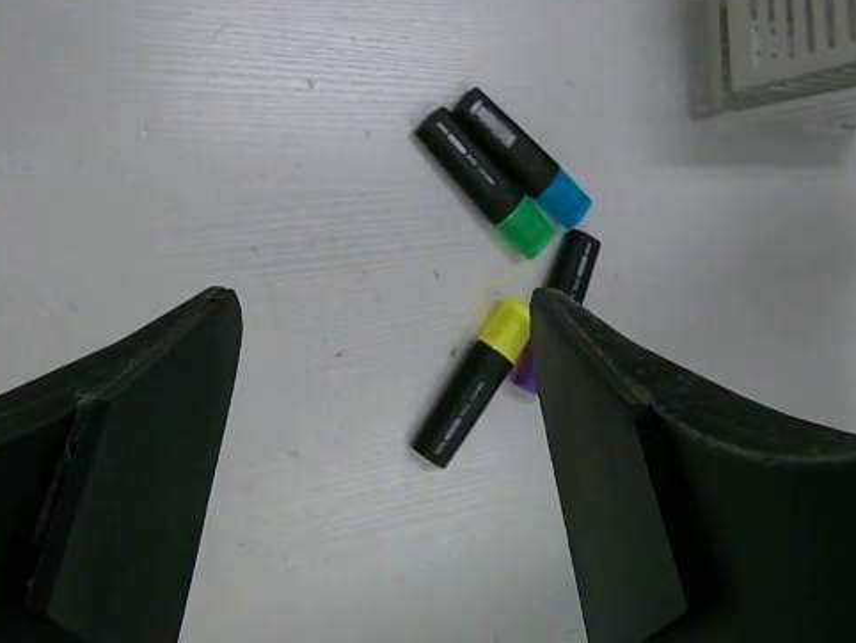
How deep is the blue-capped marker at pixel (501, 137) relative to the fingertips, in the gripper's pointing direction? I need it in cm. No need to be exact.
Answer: roughly 22 centimeters
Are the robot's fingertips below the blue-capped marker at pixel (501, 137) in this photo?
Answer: yes
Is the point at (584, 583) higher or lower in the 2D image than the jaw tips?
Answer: lower
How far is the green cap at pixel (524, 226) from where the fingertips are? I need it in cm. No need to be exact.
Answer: roughly 27 centimeters
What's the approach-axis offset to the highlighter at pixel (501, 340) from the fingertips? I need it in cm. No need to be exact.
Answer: roughly 12 centimeters
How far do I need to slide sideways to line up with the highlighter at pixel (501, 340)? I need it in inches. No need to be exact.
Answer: 2 inches right
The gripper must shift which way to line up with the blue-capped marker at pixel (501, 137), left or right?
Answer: right
